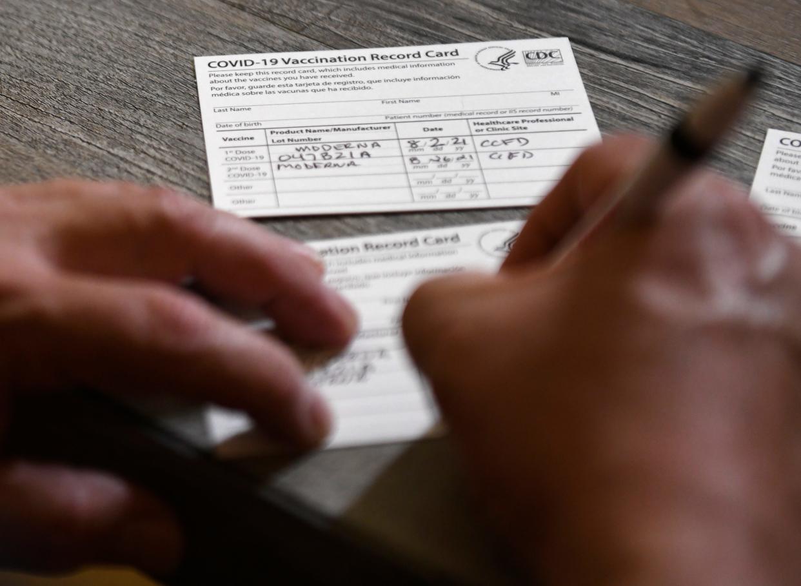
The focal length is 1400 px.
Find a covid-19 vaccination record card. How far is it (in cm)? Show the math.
Pixel: (390, 128)
Opposite edges: (204, 134), (592, 115)
Apparent span = √((592 - 204)² + (134 - 115)²) = 388 px
Actual span ≈ 10.8 cm
Depth = focal length × actual span / apparent span = 1400 × 10.8 / 388 = 39.0 cm
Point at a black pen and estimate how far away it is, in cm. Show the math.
Pixel: (669, 161)
Opposite edges: (552, 263), (760, 72)
Apparent span = √((760 - 552)² + (263 - 72)²) = 282 px
Actual span ≈ 5.5 cm
Depth = focal length × actual span / apparent span = 1400 × 5.5 / 282 = 27.3 cm
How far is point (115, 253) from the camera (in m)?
0.315
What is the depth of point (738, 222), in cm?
28.4
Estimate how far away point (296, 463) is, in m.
0.297
